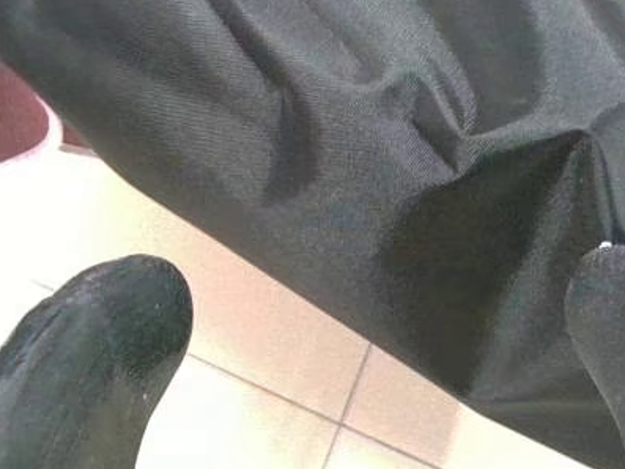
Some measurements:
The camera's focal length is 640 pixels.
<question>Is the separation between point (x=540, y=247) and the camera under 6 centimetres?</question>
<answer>no</answer>
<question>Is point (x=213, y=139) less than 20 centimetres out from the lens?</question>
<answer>yes</answer>
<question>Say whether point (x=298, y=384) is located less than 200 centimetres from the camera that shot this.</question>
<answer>yes</answer>
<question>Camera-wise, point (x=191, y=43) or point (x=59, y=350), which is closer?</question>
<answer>point (x=59, y=350)</answer>
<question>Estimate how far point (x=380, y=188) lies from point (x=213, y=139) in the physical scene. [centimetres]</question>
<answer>3.9 centimetres</answer>
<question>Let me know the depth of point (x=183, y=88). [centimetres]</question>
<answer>14.0 centimetres</answer>
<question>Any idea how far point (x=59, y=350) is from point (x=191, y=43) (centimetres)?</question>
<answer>8.5 centimetres</answer>
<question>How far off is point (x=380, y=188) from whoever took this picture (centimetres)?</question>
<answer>13.5 centimetres</answer>
